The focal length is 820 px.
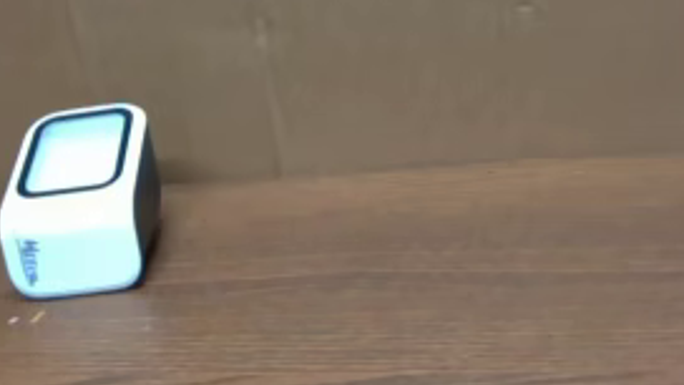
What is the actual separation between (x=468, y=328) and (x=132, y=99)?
35.4 cm

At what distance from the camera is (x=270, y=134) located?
64.9 centimetres

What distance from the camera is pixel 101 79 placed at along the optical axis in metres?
0.651

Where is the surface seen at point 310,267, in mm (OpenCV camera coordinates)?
(-21, 48, 516)

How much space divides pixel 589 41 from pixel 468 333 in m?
0.254

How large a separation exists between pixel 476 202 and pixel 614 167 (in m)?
0.107

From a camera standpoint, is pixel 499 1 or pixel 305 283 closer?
pixel 305 283

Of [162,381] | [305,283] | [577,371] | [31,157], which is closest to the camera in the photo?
[577,371]

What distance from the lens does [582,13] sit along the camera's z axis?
22.51 inches

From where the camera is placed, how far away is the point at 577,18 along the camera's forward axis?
0.573 meters

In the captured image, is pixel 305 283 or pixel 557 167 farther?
pixel 557 167

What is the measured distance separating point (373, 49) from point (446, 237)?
160 millimetres

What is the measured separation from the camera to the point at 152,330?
0.474 metres

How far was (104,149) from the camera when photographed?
1.777ft

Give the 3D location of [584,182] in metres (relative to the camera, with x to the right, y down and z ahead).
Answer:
(0.169, -0.007, 0.579)

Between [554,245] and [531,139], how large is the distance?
133 millimetres

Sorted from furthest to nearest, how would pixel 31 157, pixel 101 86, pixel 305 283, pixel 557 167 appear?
pixel 101 86 → pixel 557 167 → pixel 31 157 → pixel 305 283

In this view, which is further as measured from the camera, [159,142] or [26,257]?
[159,142]

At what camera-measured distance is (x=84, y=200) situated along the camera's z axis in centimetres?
50.4

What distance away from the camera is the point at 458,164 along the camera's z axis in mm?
634

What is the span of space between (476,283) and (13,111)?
42.6 cm

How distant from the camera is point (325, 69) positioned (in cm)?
61.9

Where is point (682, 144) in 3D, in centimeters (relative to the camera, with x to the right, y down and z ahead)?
(24.4, -3.4, 59.9)
